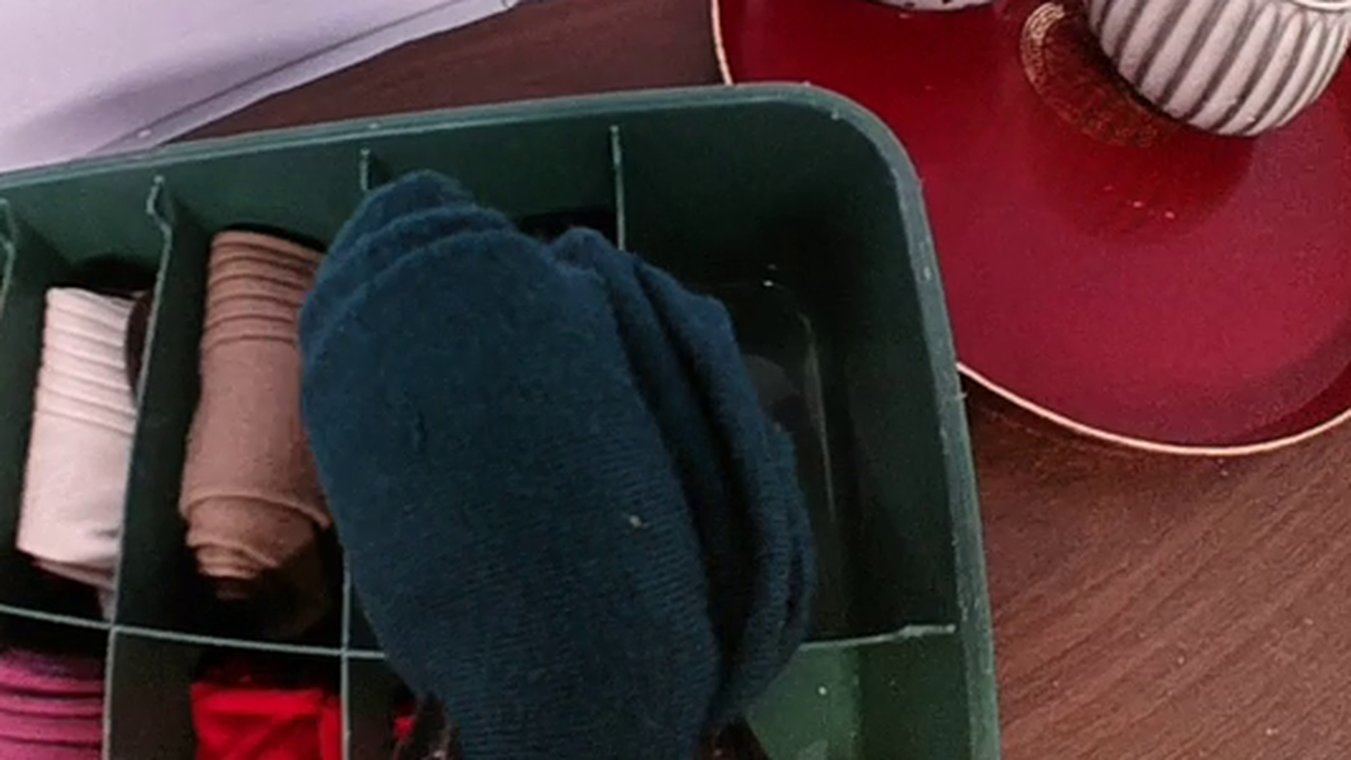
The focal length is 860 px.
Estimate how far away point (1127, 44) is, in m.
0.24
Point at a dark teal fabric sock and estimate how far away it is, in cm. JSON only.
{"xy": [559, 473], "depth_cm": 7.2}
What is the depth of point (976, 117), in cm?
27.1
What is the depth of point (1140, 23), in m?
0.23
